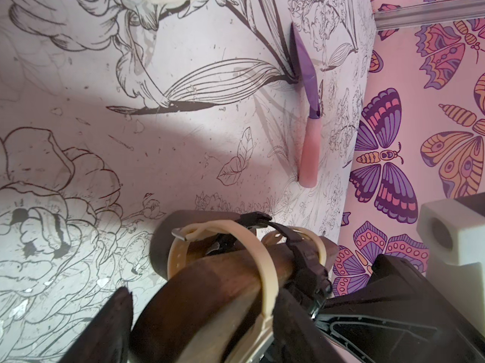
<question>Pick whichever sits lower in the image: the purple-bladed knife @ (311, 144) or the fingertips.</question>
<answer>The fingertips</answer>
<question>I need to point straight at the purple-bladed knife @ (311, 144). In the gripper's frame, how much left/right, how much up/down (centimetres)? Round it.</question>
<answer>Right: 15 cm, then down: 5 cm</answer>
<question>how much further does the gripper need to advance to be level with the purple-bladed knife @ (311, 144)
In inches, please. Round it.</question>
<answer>10 in</answer>
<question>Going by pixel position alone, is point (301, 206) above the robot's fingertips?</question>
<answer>Yes</answer>
